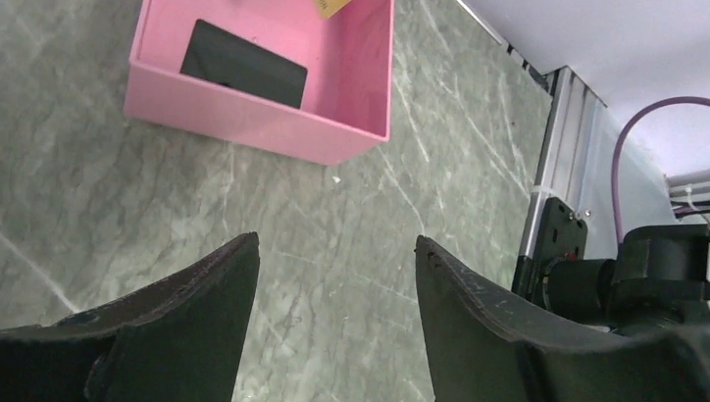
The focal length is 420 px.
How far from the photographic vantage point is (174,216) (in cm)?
26.2

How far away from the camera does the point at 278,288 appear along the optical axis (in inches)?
11.39

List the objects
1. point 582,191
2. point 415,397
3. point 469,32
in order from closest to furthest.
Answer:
1. point 415,397
2. point 469,32
3. point 582,191

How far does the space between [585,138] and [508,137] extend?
0.150 metres

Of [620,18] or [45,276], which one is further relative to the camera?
[620,18]

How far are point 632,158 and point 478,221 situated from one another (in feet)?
1.113

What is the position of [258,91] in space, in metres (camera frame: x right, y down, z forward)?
(-0.069, -0.078, 0.301)

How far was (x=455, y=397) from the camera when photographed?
9.3 cm

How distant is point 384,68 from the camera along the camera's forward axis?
282mm

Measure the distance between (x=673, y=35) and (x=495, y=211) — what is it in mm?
285

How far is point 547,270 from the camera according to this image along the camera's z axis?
42.7 cm

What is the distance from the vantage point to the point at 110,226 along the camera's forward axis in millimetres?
243

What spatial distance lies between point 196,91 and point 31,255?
12.4cm

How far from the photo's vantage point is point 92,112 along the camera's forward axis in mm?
247

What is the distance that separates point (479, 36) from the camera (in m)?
0.457

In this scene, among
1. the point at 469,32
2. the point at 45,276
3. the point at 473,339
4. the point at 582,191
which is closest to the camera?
the point at 473,339

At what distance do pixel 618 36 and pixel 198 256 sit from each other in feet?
1.664

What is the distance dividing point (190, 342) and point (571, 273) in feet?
1.307

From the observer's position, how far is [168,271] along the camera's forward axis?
25.5 cm

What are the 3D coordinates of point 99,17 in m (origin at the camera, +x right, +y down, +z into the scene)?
(-0.159, -0.114, 0.258)

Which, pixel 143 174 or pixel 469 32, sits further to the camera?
pixel 469 32

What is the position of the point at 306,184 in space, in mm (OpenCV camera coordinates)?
(-36, -12, 314)

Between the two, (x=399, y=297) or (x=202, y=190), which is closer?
(x=202, y=190)
